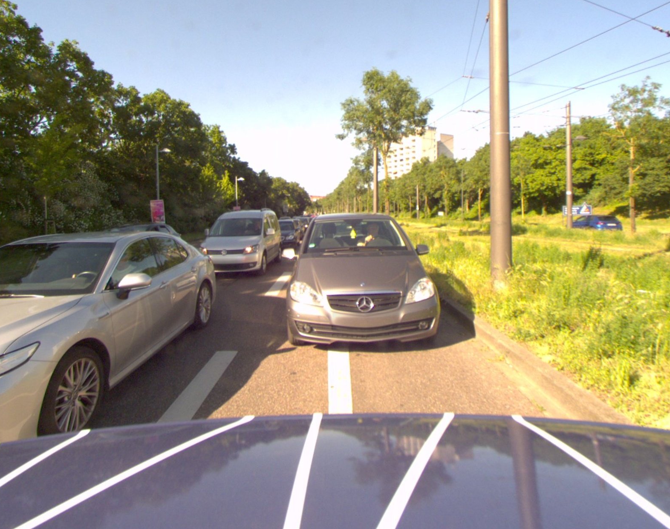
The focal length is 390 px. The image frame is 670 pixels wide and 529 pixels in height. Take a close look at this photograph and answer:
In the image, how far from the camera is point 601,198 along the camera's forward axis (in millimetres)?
39407

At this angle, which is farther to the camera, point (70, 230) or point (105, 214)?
point (105, 214)

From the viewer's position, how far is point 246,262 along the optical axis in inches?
381

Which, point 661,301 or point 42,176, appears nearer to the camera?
point 661,301

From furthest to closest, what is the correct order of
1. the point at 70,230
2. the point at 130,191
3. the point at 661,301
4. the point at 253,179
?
the point at 253,179 → the point at 130,191 → the point at 70,230 → the point at 661,301

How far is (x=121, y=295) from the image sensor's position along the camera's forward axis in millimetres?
4080

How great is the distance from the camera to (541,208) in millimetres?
54816

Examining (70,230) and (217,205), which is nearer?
(70,230)

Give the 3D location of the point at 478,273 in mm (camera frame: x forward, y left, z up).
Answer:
(8107, -2900, -145)

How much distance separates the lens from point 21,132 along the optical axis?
18.7 metres

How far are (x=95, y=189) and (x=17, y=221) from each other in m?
7.02

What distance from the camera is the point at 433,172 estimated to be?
1995 inches

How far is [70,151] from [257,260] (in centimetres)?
1513

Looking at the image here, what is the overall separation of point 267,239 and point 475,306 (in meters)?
6.45

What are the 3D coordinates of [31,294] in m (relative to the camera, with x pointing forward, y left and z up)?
(4.32, 3.45, -0.34)

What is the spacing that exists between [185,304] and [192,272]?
66 cm

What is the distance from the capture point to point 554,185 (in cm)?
4828

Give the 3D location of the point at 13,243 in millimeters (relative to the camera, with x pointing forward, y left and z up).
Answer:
(16372, 14113, 933)

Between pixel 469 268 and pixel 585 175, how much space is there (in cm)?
4756

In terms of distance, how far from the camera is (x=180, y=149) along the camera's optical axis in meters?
27.5

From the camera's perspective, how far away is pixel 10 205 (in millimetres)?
17855

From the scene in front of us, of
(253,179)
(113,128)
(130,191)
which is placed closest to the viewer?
(113,128)

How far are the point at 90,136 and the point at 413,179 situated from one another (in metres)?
45.9
